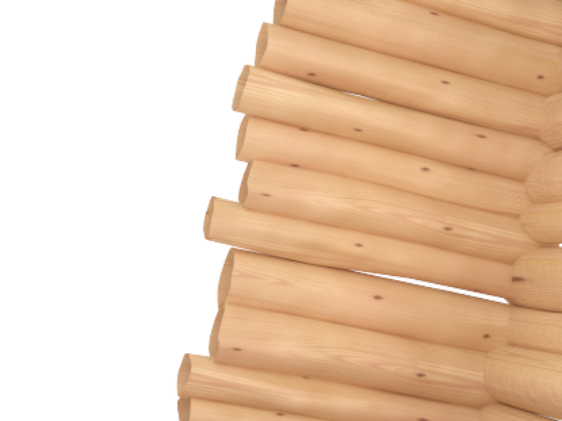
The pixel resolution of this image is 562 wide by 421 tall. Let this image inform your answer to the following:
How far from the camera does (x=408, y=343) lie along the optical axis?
30.1 feet

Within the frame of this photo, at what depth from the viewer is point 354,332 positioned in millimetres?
9077

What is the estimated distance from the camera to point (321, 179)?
29.7 feet

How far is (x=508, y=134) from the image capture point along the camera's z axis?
9.36m

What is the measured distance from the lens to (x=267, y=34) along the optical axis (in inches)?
362

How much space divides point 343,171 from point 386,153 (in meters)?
0.36

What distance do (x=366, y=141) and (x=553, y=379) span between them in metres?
2.35

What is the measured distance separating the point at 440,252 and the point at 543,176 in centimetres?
98

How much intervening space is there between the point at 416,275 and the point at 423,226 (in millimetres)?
401

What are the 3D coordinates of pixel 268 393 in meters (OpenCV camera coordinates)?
(-0.09, 1.36, 8.88)

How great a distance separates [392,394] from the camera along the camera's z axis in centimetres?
919

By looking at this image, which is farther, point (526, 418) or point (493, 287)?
point (493, 287)

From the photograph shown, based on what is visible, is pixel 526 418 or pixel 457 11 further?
pixel 457 11

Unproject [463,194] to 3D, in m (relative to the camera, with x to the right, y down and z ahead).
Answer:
(1.42, -0.13, 9.31)

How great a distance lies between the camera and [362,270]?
30.3ft

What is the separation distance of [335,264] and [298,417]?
1.20 m

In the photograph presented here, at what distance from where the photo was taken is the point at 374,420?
29.8 feet

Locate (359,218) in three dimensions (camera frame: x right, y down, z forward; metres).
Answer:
(0.59, 0.06, 9.07)

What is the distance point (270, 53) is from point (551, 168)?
7.44ft

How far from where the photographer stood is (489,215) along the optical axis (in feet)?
30.8
